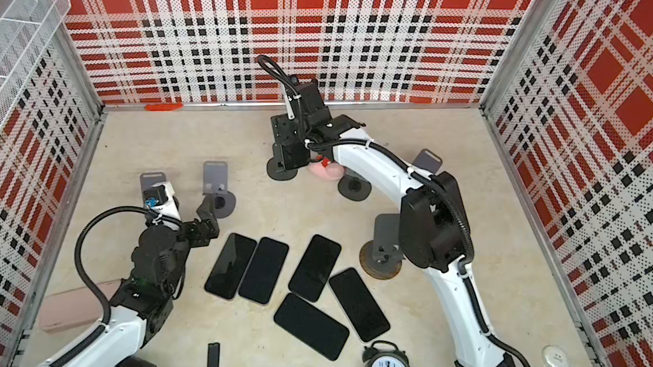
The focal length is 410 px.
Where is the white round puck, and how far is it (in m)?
(553, 356), 0.793 m
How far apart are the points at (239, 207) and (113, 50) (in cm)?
55.0
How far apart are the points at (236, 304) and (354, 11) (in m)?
0.753
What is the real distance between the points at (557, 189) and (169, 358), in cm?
94.8
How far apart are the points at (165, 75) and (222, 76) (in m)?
0.167
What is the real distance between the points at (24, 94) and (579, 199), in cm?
125.8
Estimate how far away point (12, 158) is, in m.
0.895
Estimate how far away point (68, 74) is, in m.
1.124
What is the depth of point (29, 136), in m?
0.951
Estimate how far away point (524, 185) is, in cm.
110.5
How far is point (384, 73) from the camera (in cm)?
122.4
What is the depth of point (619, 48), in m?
0.804
